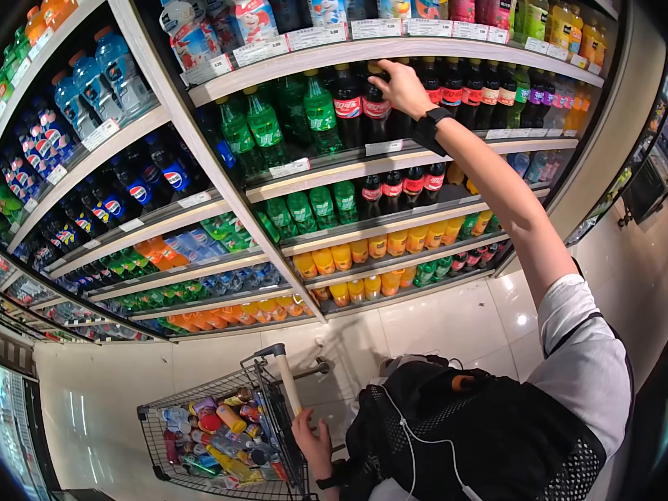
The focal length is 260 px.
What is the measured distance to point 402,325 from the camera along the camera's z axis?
4.816ft

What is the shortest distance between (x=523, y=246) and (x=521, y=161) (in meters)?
0.700

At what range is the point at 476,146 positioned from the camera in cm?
30.1

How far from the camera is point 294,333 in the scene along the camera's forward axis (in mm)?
1483

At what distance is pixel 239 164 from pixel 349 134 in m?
0.265

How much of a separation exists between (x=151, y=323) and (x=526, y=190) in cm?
185.2

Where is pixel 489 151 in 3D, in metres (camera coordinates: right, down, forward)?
(0.219, -0.138, 0.293)

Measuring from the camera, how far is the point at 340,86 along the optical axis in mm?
444

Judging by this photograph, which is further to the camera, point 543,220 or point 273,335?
point 273,335

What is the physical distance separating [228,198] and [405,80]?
422 millimetres

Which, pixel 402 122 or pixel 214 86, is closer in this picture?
pixel 214 86

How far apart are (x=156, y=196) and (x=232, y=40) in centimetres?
46.1

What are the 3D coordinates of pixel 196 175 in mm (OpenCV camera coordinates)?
(-374, -202, 607)

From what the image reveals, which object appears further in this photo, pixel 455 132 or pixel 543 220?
pixel 455 132

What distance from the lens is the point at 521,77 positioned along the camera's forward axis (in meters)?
0.414

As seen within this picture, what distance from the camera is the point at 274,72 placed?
343 mm

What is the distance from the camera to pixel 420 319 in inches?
57.85

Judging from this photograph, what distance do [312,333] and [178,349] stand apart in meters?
0.974

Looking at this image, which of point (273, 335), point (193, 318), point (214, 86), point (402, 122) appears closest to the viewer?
point (214, 86)

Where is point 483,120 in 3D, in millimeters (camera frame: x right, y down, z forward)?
(401, -346, 536)

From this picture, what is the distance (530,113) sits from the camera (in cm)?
50.6

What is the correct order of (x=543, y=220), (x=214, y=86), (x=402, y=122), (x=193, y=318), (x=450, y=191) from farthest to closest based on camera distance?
1. (x=193, y=318)
2. (x=450, y=191)
3. (x=402, y=122)
4. (x=214, y=86)
5. (x=543, y=220)

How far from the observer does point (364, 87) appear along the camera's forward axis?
430mm
